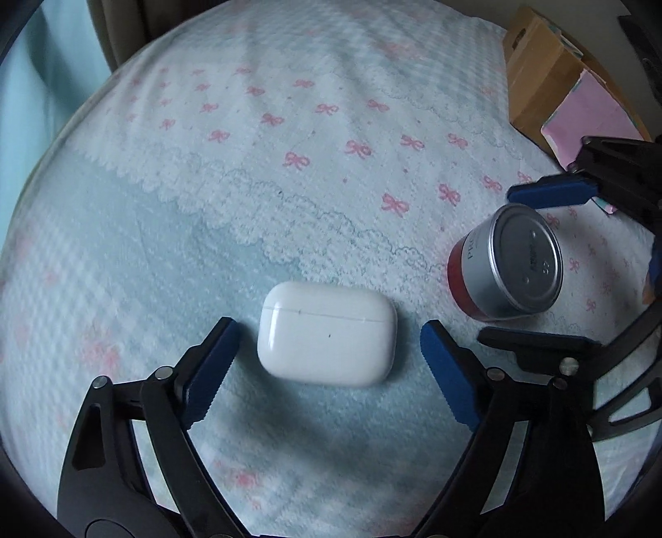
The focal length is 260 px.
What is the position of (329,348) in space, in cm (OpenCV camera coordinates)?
(0.0, 3.7, 9.5)

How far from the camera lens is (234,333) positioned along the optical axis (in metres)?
0.103

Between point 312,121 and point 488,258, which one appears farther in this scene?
point 312,121

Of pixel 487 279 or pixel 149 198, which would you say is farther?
pixel 149 198

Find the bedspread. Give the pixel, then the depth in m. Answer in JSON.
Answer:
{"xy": [290, 173], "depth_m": 0.136}

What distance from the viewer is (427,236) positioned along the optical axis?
5.05 inches

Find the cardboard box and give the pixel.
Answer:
(534, 78)

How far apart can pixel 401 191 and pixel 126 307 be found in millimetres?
171

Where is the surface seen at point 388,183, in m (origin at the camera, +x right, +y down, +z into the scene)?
(0.032, -0.039, 0.136)

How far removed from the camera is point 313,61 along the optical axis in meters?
0.174

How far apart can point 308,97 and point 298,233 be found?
0.107 meters

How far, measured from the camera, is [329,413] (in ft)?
0.327

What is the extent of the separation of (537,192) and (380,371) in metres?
0.128

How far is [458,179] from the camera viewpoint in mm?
140

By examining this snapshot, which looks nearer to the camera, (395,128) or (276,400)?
(276,400)

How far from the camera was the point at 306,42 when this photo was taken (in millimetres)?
190

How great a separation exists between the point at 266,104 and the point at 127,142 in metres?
0.125

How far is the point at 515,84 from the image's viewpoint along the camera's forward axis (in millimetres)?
166

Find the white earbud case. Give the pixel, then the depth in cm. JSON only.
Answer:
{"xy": [326, 333], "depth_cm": 9.6}

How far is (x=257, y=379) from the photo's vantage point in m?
0.104
